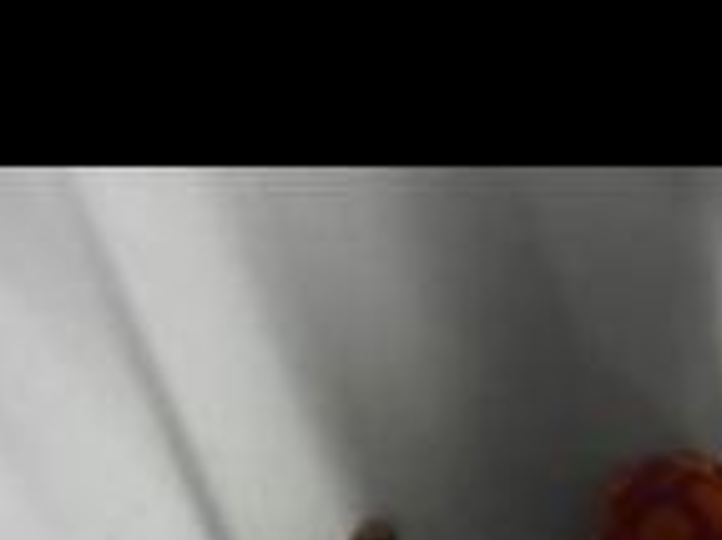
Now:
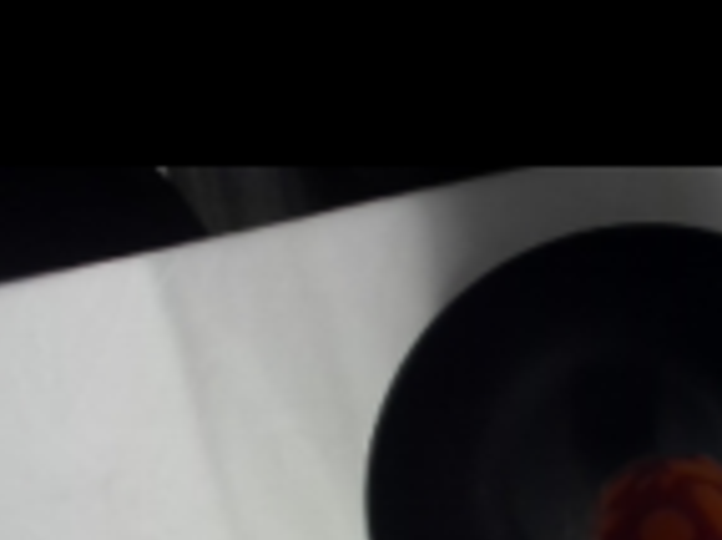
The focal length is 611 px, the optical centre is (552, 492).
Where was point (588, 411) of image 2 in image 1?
out of view
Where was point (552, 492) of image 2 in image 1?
out of view
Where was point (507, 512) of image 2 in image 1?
out of view
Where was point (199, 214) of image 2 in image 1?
out of view
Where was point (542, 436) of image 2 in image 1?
out of view
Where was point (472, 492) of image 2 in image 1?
out of view
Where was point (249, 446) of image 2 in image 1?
out of view
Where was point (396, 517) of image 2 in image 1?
out of view
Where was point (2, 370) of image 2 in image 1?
out of view
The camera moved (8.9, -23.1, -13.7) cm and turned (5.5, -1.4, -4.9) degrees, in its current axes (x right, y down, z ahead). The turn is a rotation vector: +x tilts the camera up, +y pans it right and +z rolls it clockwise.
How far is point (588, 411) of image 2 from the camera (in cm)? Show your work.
In image 1: out of view, so can't triangulate
Estimated depth: about 24.7 cm
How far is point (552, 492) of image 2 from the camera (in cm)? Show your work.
In image 1: out of view, so can't triangulate
Estimated depth: about 25.3 cm
